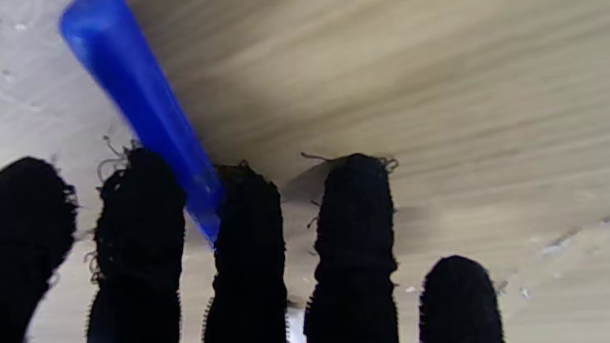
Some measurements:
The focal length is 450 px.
Give me the direct distance from the spot at (574,6) to the spot at (558,282). (in cm)
Answer:
around 11.3 cm
depth of the spot at (312,278)
(in cm)
Answer:
around 18.9 cm
Let me know the depth of the spot at (558,282). (in cm)
Answer:
around 16.6 cm
Depth estimate for the spot at (502,76), please. (in cm)
Answer:
around 9.6 cm
From this vantage point, how far off is the spot at (574,6)? (in cm)
Answer:
around 8.4 cm
